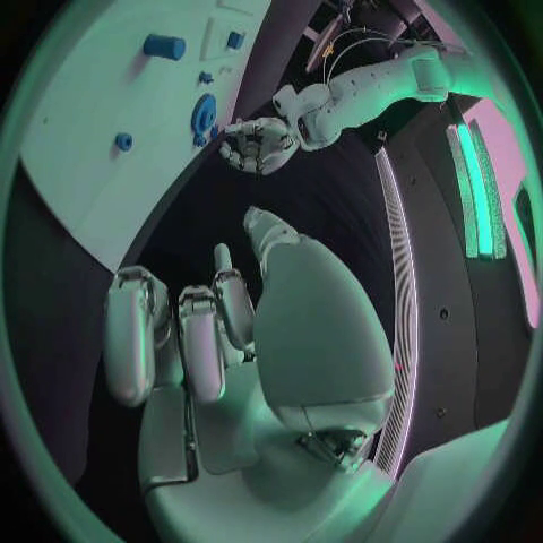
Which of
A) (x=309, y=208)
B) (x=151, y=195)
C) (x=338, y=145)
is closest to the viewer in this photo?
(x=151, y=195)

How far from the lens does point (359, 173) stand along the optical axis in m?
1.41

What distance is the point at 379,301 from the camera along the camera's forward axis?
1066 millimetres

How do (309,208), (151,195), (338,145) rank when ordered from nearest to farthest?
(151,195)
(309,208)
(338,145)

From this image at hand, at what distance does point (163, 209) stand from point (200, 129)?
5.71 inches

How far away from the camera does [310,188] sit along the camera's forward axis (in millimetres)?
984

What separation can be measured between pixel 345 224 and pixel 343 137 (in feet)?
4.01

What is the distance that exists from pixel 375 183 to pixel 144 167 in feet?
7.38

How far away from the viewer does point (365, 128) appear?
1.78 meters

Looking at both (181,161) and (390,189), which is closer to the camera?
(181,161)

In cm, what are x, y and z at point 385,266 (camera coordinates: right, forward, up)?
(112.9, 120.5, 4.2)

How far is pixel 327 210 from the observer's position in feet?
3.31

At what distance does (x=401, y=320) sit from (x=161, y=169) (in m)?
1.69

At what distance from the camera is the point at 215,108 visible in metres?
0.21

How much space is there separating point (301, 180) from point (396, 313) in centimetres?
127.6

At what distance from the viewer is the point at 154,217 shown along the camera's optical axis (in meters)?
0.24

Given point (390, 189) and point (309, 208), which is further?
point (390, 189)

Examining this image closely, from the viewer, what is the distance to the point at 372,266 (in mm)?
1108

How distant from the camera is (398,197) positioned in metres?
1.40

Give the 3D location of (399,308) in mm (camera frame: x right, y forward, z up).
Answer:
(1240, 1092, -273)

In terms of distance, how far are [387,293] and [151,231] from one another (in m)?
1.62

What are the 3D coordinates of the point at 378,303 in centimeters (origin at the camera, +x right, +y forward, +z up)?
(91.8, 105.5, -21.1)

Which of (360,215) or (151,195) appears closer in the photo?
(151,195)
